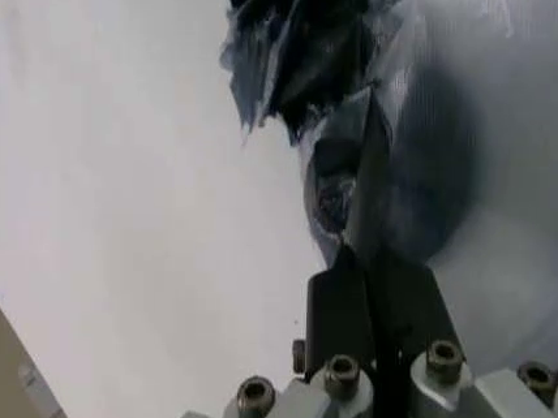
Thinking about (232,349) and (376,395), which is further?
(232,349)

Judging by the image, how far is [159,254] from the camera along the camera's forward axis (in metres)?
0.342

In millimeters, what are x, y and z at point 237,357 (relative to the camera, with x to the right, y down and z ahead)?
(-30, 83, 312)

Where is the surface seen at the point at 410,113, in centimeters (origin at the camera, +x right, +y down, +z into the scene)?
(4.4, -2.4, 14.1)

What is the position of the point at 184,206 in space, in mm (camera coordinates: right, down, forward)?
(-64, -1, 295)

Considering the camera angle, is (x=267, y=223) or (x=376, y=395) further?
(x=267, y=223)

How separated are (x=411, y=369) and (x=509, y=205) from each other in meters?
0.065

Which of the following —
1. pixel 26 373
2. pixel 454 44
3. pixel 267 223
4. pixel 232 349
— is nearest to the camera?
pixel 454 44

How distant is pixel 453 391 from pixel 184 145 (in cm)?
22.0

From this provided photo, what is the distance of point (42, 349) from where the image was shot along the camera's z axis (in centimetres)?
72.8

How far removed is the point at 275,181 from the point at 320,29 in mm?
99

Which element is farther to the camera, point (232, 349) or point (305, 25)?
point (232, 349)

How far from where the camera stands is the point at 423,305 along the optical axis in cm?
10.6

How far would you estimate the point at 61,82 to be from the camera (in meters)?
0.357

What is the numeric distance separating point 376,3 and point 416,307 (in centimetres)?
7.5

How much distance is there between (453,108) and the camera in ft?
0.442

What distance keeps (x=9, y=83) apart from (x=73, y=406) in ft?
1.472

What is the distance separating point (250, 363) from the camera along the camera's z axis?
30.2 centimetres

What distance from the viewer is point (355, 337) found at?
98mm

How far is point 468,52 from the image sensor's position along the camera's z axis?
0.127m

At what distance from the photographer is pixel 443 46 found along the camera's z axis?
13.2 centimetres

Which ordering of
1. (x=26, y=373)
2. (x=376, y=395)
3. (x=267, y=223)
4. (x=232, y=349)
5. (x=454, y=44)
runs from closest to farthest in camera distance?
1. (x=376, y=395)
2. (x=454, y=44)
3. (x=267, y=223)
4. (x=232, y=349)
5. (x=26, y=373)
